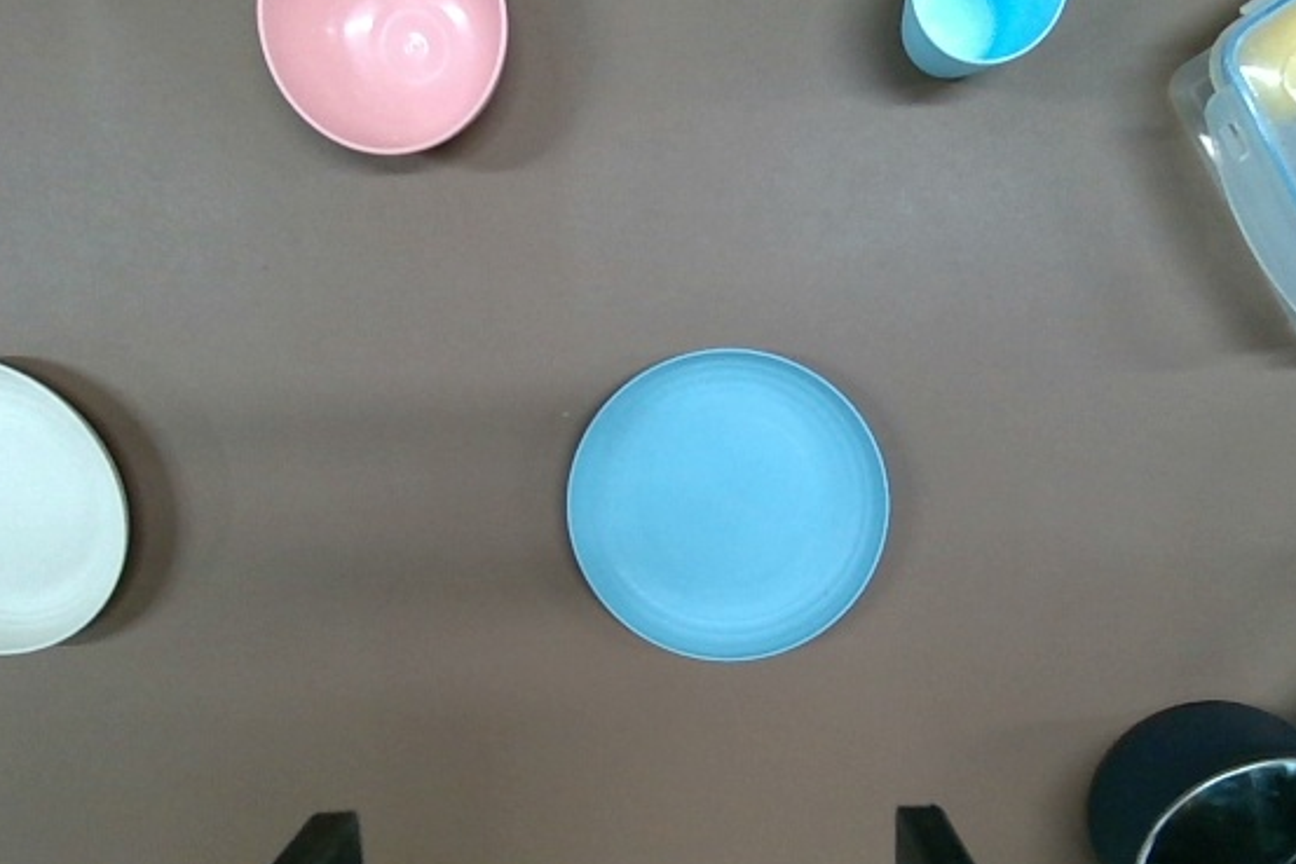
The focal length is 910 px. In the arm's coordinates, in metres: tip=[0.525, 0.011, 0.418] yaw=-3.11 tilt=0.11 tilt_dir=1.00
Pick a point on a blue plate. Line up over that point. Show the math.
Blue plate: pixel (730, 488)
Going straight down, the gripper lands at: (710, 447)
Error right in the picture ≈ 0.012 m
Error up in the picture ≈ -0.026 m
Picture right, in the arm's axes = (cos(yaw), sin(yaw)) = (cos(-3.11), sin(-3.11)) = (-1.000, -0.032)
Picture up, in the arm's axes = (-sin(yaw), cos(yaw)) = (0.032, -1.000)
Move = error right · picture right + error up · picture up = 0.012 · (-1.000, -0.032) + (-0.026) · (0.032, -1.000) = (-0.013, 0.026) m
Target = tip + move = (0.525, 0.011) + (-0.013, 0.026) = (0.512, 0.037) m
Distance to move = √((-0.013)² + 0.026²) = 0.029 m
Lined up to begin with (within 0.02 m)? 0.029 ≥ 0.02, so no
